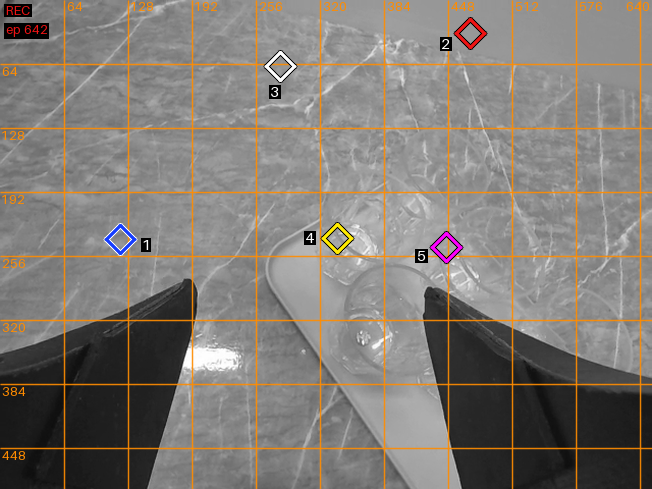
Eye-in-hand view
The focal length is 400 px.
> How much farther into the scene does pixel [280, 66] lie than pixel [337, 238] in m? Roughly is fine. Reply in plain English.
Pixel [280, 66] is 0.09 meters farther back.
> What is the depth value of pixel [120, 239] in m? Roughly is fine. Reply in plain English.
Estimated at 0.36 meters.
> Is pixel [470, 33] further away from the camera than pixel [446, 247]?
yep
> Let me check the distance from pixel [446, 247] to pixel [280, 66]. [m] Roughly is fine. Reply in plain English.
Close to 0.29 meters.
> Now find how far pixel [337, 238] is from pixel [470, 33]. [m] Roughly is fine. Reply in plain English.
Around 0.38 meters, point to point.
